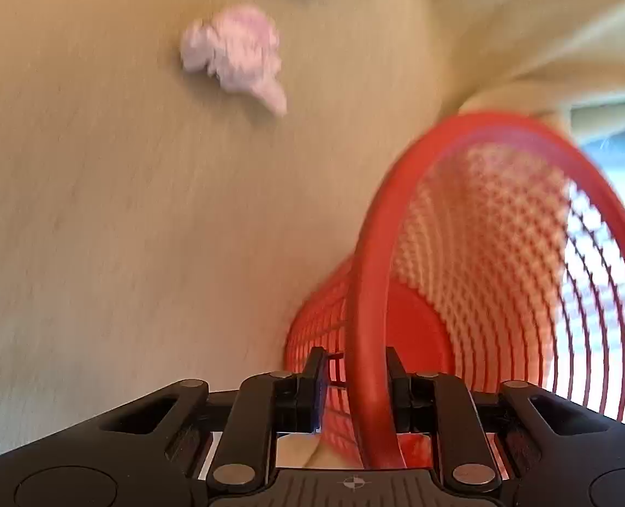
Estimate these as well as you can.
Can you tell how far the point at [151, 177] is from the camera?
I'd say 200 mm.
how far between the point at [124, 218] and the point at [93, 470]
Straight line: 157 mm.
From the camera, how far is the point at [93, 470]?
53 mm, roughly.
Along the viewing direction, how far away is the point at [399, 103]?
It's roughly 398 mm from the lens.
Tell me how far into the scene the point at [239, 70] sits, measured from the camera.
216 mm from the camera.
